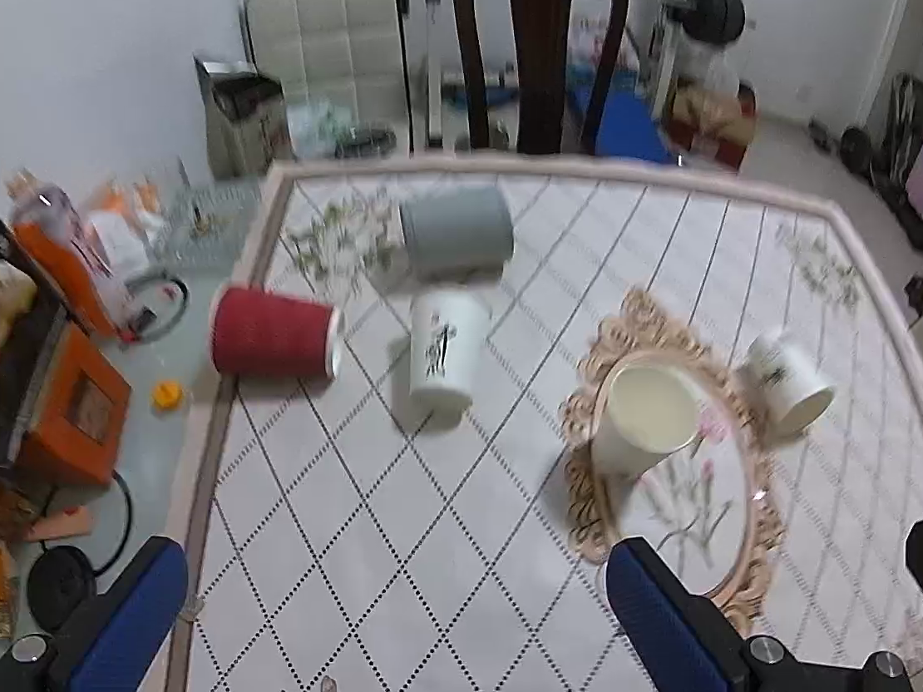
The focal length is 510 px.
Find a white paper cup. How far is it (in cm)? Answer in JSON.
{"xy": [447, 320], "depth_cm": 41.2}
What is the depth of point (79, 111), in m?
0.540
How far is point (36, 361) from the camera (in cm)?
35.8
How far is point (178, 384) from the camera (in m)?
0.478
